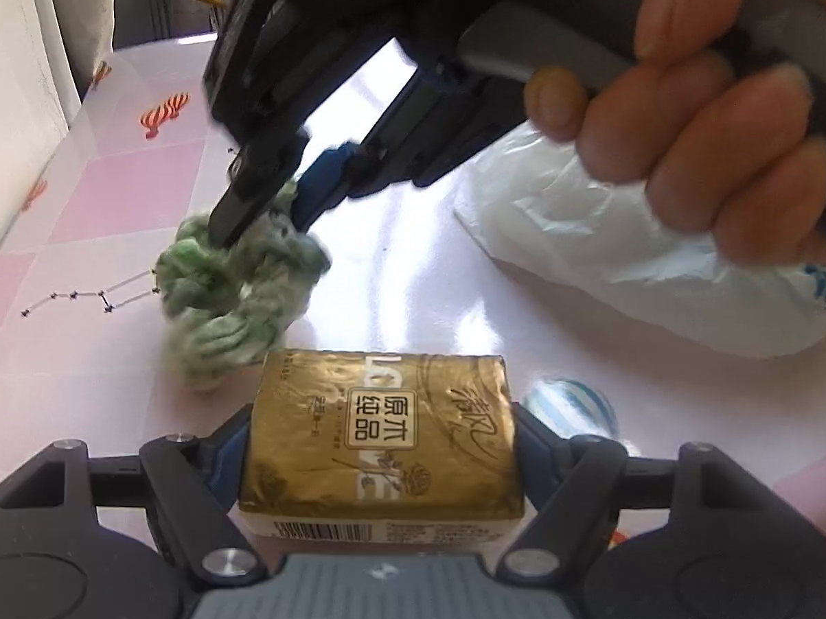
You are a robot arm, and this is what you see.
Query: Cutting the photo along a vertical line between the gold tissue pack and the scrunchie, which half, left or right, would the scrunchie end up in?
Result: Left.
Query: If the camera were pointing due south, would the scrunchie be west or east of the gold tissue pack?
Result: East.
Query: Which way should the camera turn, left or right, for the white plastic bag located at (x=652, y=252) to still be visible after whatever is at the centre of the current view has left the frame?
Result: Right.
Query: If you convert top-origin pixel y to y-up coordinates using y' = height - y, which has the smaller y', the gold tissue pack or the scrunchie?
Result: The gold tissue pack.
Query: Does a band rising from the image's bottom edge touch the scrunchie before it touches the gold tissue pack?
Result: No.
